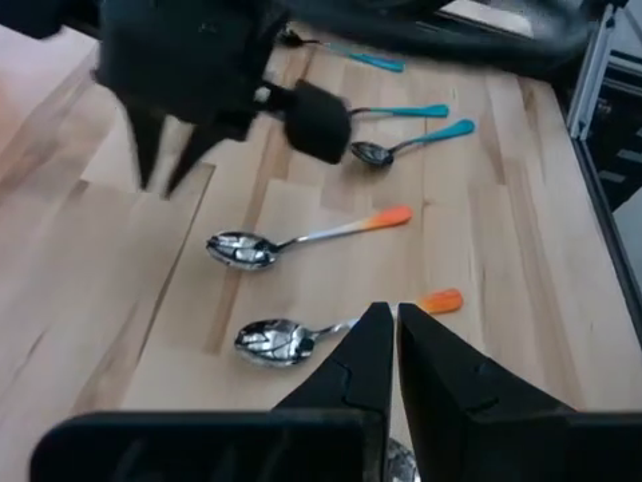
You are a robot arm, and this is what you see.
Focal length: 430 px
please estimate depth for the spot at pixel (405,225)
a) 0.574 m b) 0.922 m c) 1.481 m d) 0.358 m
d
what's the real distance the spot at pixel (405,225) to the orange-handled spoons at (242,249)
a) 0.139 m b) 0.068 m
a
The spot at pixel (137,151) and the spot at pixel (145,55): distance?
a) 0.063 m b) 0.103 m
b
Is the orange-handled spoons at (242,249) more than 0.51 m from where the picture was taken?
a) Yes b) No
b
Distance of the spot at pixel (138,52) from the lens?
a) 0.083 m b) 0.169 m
b
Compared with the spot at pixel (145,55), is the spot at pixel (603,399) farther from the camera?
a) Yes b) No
a
